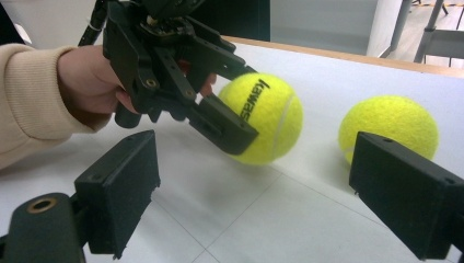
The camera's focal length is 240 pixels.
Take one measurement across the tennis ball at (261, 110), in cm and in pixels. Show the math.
Physical size ~ 6.2 cm
Endpoints: (253, 72), (273, 160)
Apparent size = sqrt((273 - 253)**2 + (160 - 72)**2) = 90 px
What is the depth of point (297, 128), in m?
0.161
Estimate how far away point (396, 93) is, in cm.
31.0
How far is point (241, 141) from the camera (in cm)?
14.0
